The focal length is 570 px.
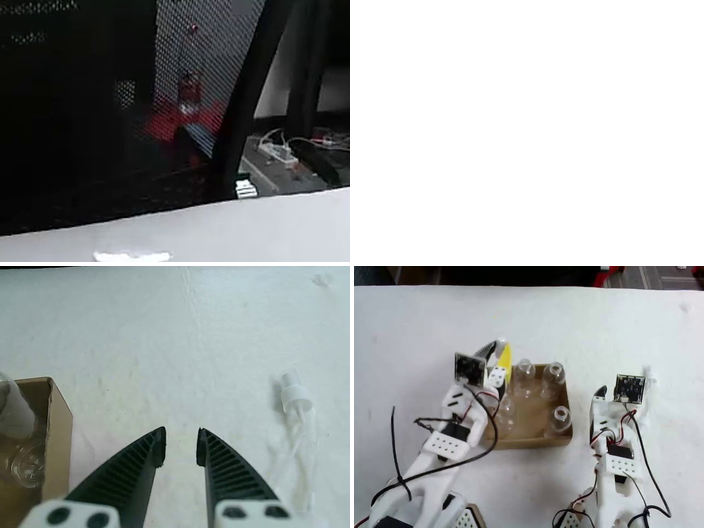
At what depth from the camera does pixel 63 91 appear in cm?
51.2

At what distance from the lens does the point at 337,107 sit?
2279mm

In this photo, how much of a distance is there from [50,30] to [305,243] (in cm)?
26.4

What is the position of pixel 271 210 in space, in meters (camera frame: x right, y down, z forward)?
(0.082, 0.067, 0.477)

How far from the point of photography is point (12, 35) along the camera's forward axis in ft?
1.514

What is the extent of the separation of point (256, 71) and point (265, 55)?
0.019 metres

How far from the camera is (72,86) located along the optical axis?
51.0cm

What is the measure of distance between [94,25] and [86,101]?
0.080 meters

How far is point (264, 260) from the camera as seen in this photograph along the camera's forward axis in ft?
1.354

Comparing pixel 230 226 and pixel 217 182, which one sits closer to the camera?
pixel 230 226

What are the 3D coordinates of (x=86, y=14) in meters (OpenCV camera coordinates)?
(-0.070, -0.092, 0.463)

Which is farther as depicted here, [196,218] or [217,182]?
[217,182]

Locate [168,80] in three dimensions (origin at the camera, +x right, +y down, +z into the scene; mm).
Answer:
(-6, -47, 542)

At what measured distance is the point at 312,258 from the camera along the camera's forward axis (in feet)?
1.360

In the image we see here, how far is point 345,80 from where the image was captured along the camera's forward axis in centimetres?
223.5

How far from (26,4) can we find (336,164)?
1781mm

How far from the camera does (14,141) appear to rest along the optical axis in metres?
0.528

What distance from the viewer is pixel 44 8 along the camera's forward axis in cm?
44.9

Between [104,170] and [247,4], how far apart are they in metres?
0.212

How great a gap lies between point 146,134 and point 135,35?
0.120 metres
